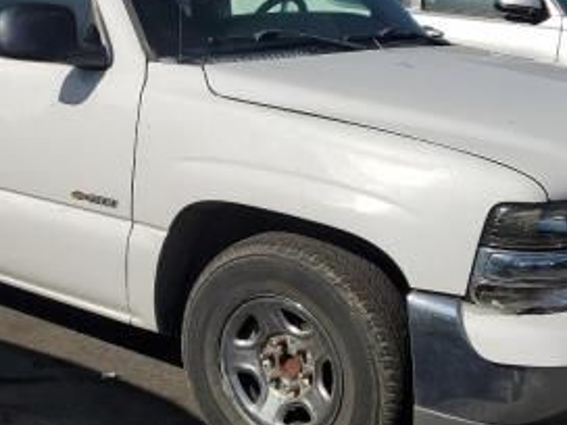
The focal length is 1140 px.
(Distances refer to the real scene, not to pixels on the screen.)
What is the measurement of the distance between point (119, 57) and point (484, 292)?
1569 millimetres

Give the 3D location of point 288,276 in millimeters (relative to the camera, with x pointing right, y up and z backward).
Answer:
(15, -199, -3552)

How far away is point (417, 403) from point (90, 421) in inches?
54.8

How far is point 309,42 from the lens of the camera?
4.38m

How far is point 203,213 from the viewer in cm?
386

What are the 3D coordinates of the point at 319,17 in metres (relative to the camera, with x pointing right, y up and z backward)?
(0.14, 0.78, -4.65)

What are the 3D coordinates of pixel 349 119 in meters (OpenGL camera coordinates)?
(0.20, 0.28, -3.53)

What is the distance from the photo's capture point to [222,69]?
3892 millimetres

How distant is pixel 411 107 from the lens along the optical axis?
361cm

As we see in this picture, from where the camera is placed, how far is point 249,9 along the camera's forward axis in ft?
14.6

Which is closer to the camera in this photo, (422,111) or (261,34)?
(422,111)

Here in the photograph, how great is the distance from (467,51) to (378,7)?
0.44m

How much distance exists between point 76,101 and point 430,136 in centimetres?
136

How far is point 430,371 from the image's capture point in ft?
10.8

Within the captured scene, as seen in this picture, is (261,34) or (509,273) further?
(261,34)

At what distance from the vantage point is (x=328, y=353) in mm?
3541

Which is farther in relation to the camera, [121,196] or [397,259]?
[121,196]

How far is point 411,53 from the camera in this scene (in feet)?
14.9

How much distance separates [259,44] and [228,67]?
357 mm

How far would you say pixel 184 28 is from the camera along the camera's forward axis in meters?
4.14

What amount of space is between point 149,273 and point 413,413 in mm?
1099
